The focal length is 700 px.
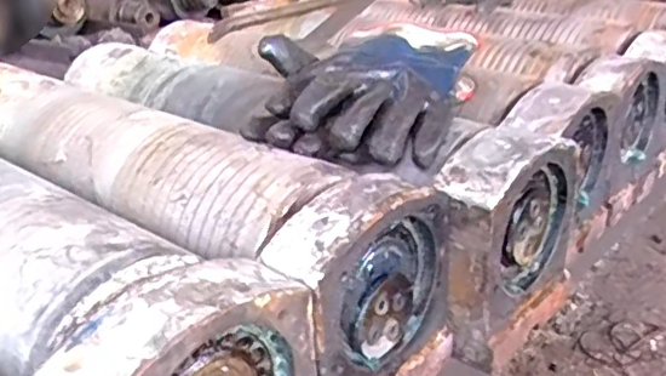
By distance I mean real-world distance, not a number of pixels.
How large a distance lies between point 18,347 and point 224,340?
123 mm

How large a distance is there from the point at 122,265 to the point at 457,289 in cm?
29.9

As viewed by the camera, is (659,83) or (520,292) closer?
(520,292)

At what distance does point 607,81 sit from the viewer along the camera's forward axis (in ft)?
2.686

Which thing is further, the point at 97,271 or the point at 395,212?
the point at 395,212

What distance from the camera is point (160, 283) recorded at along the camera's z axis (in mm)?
425

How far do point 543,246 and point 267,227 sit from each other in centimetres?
29.6

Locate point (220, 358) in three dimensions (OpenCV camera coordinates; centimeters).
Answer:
(-6.7, 10.2, 42.2)

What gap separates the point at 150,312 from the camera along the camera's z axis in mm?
402

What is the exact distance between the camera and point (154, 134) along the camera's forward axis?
659mm

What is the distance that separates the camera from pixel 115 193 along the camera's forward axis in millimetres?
634

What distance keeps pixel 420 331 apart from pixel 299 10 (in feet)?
2.378

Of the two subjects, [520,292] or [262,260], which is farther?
[520,292]

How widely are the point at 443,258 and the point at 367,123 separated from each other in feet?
0.432

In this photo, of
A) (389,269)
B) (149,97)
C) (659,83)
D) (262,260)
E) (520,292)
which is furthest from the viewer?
(659,83)

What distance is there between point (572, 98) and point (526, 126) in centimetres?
6.8

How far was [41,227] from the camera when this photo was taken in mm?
486

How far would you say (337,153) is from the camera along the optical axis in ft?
1.979

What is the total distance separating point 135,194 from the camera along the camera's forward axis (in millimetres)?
617

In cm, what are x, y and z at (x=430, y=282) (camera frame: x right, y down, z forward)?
(8.3, 8.0, 59.5)

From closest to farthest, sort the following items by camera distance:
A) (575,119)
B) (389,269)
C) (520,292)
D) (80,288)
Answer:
(80,288)
(389,269)
(520,292)
(575,119)

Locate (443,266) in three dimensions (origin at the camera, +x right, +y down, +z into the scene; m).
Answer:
(0.095, 0.067, 0.601)

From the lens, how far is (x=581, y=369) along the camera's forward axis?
51.30 inches
